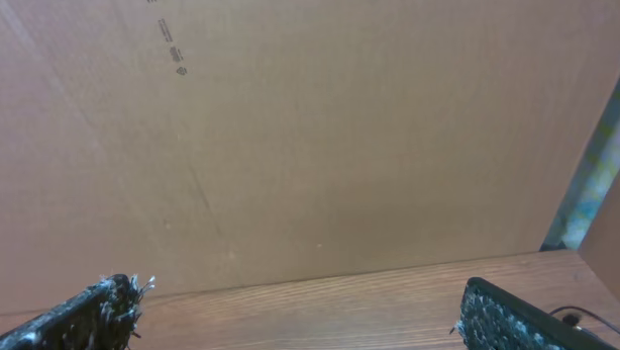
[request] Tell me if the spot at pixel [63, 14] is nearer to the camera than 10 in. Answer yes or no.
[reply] No
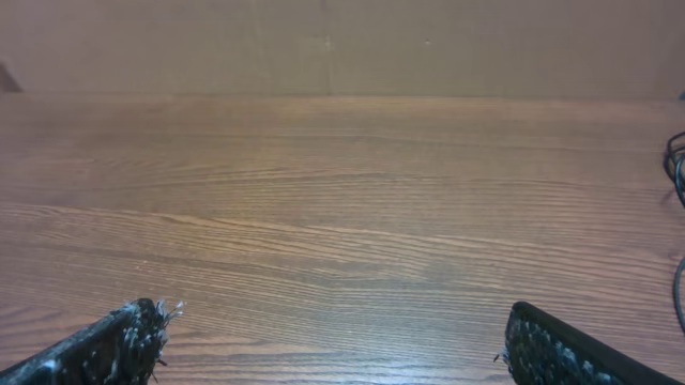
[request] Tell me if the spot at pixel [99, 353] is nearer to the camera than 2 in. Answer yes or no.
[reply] No
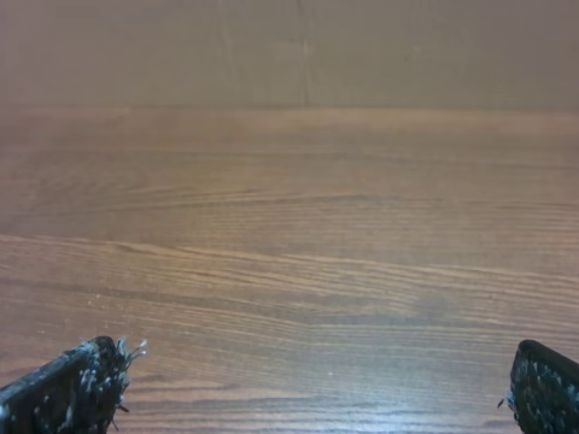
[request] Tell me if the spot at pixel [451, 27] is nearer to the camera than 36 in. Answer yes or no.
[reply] Yes
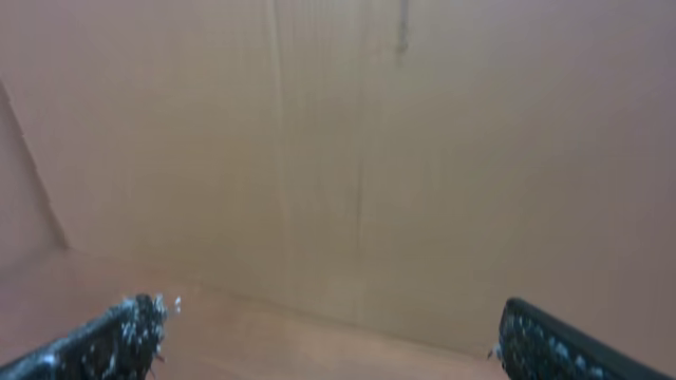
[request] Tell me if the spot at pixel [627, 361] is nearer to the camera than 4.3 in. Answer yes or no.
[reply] Yes
